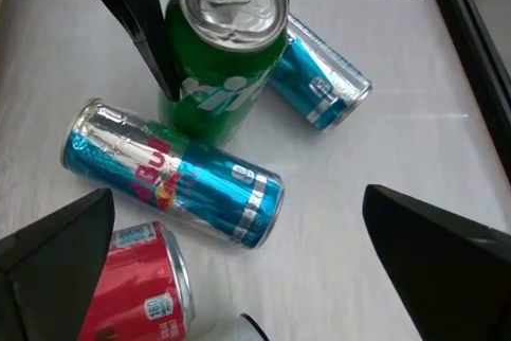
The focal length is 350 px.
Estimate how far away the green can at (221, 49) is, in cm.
17.6
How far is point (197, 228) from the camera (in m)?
0.223
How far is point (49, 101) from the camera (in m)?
0.264
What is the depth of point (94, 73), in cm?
27.8
